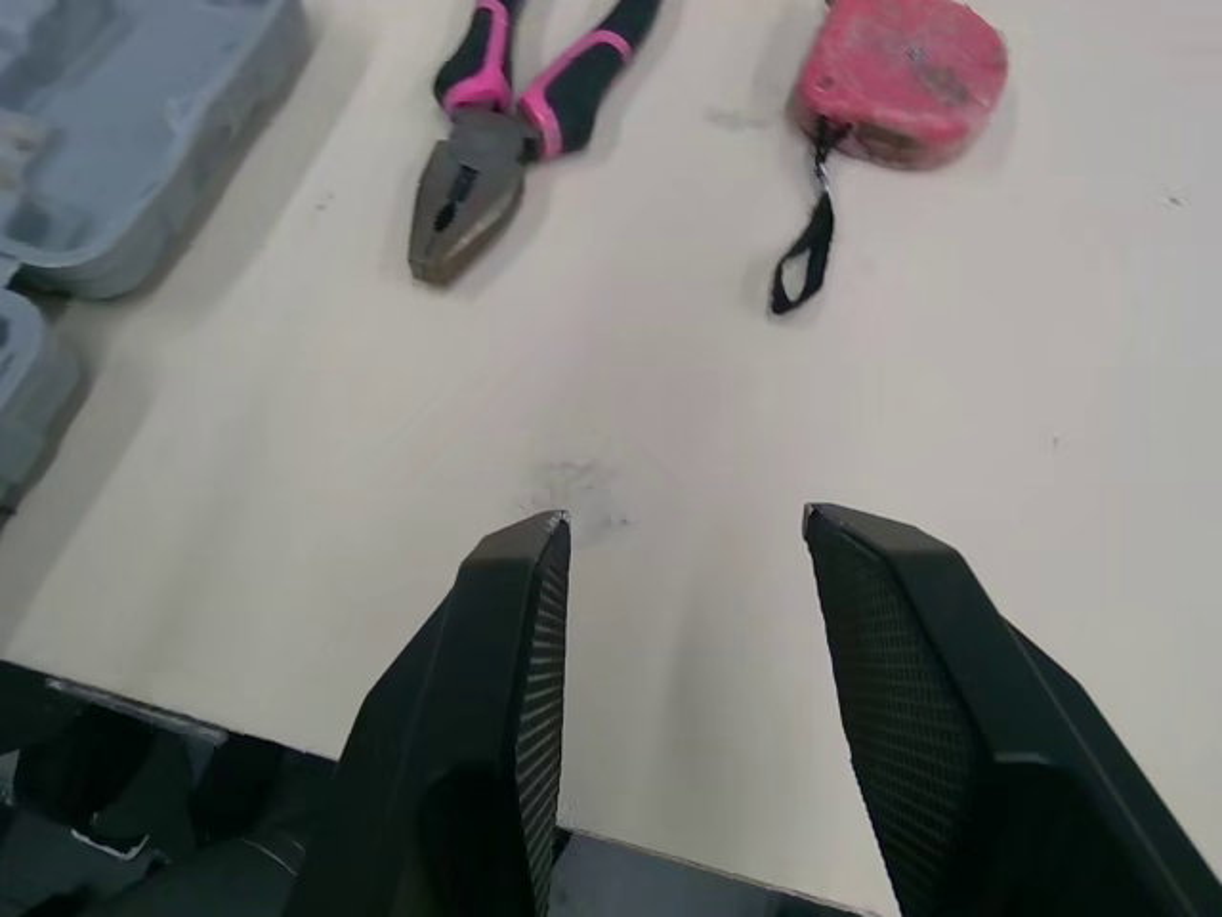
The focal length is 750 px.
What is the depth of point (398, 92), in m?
0.241
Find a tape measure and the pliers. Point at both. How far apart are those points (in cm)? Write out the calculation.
Tape measure: pixel (902, 75), depth ≈ 23.2 cm
Pliers: pixel (503, 134), depth ≈ 22.0 cm
Difference in the image plane ≈ 12.6 cm
Depth difference = 23.2 − 22.0 = 1.2 cm
Total distance = √(difference in the image plane² + depth difference²) = √(12.6² + 1.2²) = 12.7 cm
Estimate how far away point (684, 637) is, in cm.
18.0
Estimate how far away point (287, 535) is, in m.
0.186
